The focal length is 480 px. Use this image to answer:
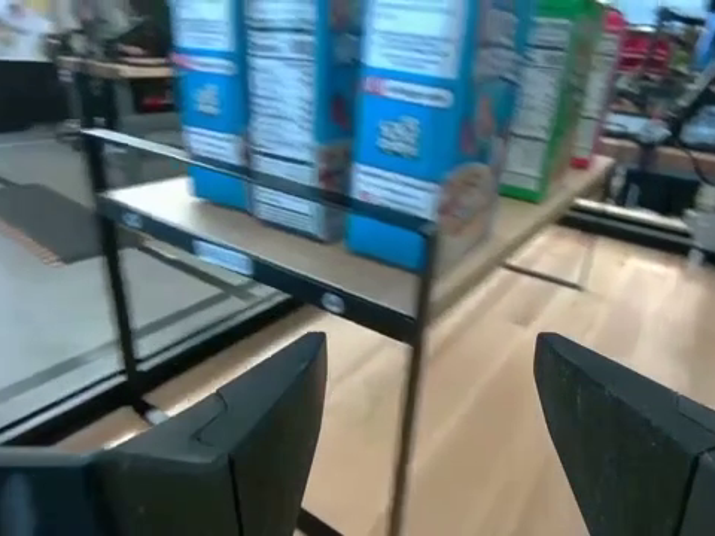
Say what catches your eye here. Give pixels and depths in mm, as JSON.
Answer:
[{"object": "blue boxes", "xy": [413, 134], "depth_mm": 167}]

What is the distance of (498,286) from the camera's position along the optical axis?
517 millimetres

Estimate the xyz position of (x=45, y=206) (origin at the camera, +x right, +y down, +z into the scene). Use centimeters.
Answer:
(-195.3, -38.8, 316.3)

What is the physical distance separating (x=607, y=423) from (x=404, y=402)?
4.54 inches

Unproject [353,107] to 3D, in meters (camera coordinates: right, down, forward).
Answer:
(-0.001, -0.066, 0.200)

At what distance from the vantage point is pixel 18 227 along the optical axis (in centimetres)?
284.1

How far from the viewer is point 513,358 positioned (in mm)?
397

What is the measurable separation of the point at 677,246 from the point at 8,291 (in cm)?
248.6

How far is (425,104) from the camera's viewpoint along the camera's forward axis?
0.162 m

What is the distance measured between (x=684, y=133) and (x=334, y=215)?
6.200ft

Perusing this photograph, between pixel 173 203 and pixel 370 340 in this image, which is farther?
pixel 370 340

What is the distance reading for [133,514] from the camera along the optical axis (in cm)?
4.2

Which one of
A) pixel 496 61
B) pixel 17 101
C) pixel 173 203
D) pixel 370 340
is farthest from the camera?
pixel 17 101

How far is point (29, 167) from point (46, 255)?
6.134ft

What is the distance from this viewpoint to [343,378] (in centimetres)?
36.4

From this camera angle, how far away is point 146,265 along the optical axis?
8.134 feet

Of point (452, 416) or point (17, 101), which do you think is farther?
point (17, 101)

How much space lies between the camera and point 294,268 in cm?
18.9
